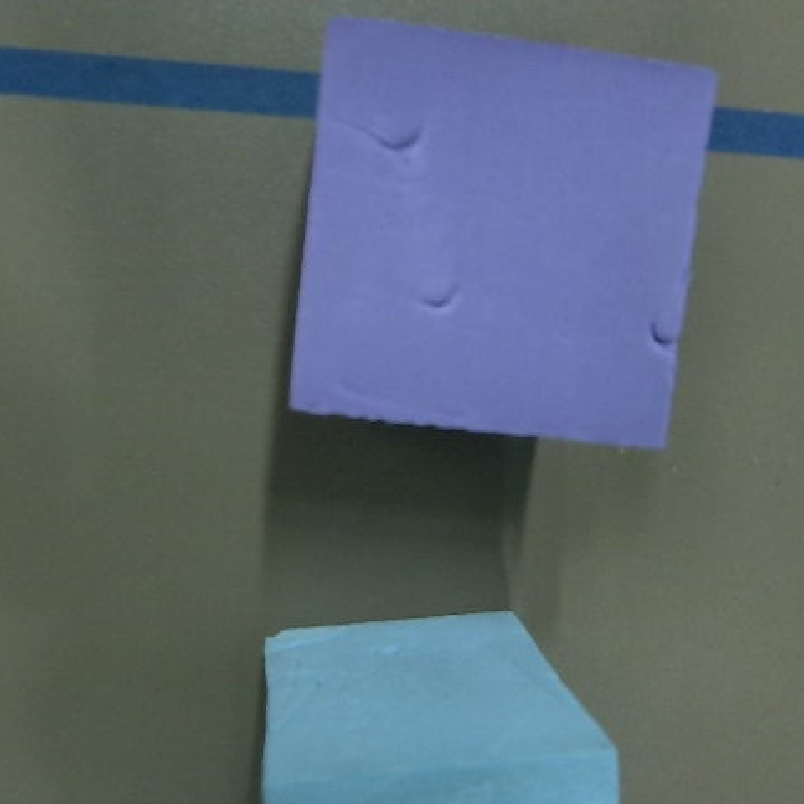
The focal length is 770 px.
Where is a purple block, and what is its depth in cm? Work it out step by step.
Position in the image: (503, 205)
Opposite edges: (472, 429), (523, 42)
Size in the image = √((523 - 472)² + (429 - 42)²) = 390 px
Actual size ≈ 6.0 cm
Depth = focal length · actual size / size in the image = 770 · 6.0 / 390 = 11.8 cm
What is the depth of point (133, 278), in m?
0.177
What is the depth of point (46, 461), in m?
0.180
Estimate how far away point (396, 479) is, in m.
0.185
